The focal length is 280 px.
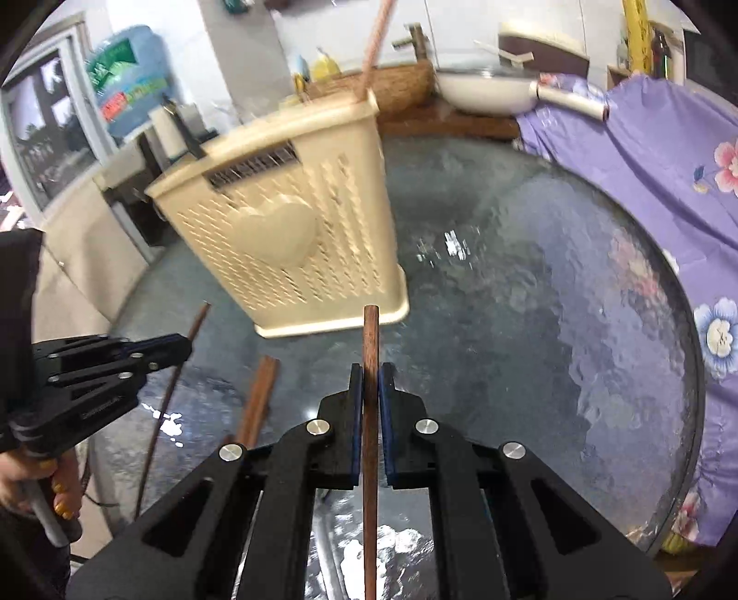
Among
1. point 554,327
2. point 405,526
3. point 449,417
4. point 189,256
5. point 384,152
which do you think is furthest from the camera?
point 384,152

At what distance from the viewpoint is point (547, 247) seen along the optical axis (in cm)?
24.1

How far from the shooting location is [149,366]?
0.134 meters

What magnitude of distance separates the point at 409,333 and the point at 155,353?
0.605 feet

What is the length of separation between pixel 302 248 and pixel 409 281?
11.4 centimetres

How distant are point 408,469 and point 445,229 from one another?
26.2cm

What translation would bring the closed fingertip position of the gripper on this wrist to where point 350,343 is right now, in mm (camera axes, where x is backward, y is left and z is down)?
(-90, 15, -1)

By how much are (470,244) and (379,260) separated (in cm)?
13.2

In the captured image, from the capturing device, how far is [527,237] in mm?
256

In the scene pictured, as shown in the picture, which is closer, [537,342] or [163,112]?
[537,342]

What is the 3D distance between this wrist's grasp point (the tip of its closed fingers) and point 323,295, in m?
0.089

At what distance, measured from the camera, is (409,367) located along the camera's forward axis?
19.6 centimetres

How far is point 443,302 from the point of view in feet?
0.745

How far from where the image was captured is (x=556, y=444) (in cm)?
13.2

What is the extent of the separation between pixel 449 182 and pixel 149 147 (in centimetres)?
82.3

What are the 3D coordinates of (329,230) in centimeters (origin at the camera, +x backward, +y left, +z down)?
(-15.7, 2.2, -3.8)

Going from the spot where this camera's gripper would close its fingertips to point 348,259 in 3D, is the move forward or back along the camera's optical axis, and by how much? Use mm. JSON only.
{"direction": "forward", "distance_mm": 47}

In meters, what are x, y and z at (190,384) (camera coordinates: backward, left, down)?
(-0.224, 0.170, 0.083)

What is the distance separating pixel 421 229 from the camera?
29.7 centimetres

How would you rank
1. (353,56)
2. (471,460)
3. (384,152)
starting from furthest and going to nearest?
1. (353,56)
2. (384,152)
3. (471,460)

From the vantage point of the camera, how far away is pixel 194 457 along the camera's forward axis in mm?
173

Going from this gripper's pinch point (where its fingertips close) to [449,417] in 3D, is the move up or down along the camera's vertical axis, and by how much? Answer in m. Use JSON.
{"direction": "down", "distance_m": 0.040}

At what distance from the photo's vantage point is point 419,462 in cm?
6.8

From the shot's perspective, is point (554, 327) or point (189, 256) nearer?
point (554, 327)

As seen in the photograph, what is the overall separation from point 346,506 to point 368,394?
88 millimetres

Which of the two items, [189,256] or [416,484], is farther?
[189,256]

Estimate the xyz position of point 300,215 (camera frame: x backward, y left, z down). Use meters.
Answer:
(-0.148, 0.037, -0.045)
